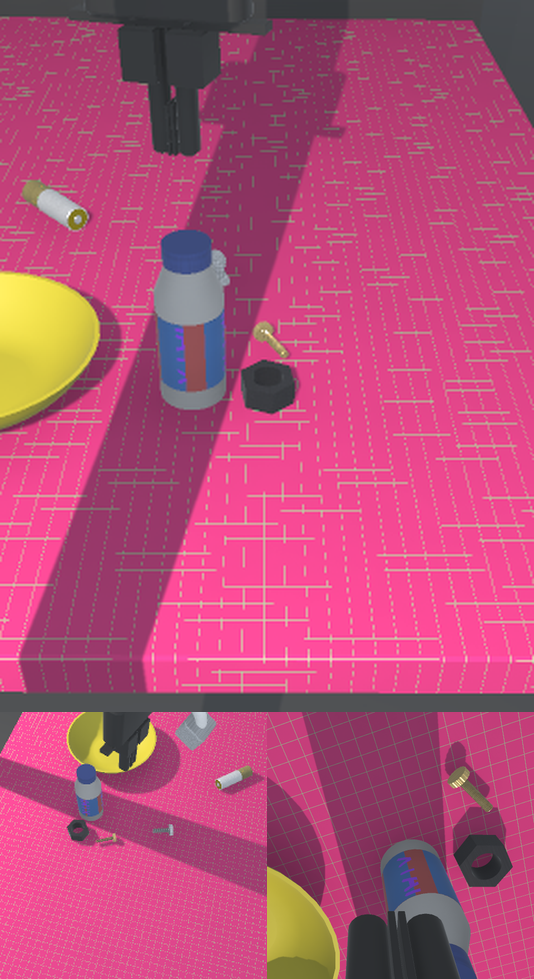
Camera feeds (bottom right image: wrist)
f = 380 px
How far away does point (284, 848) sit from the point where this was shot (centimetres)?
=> It's roughly 25.8 cm from the lens.
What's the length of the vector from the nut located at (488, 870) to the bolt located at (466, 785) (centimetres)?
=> Close to 6.8 cm.
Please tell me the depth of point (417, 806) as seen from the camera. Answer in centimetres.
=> Somewhere near 25.6 cm.
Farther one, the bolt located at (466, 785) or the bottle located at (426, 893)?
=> I think the bolt.
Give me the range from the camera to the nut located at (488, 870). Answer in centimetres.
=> About 27.7 cm from the camera.
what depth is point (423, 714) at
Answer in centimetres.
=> I'd say 23.0 cm.
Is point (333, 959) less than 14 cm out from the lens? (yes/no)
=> No
